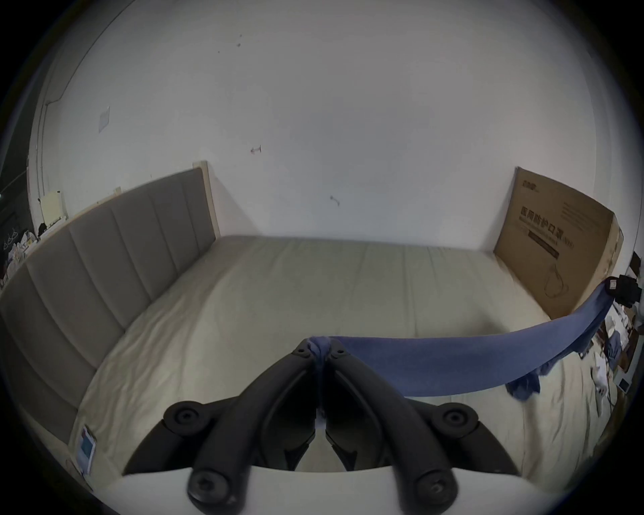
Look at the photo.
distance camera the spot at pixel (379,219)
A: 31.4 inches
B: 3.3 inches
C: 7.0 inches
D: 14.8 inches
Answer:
A
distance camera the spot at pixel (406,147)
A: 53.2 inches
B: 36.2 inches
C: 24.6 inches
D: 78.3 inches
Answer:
C
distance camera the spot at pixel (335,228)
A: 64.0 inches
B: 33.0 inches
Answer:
B
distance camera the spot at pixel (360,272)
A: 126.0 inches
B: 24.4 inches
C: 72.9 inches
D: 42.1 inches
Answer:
B
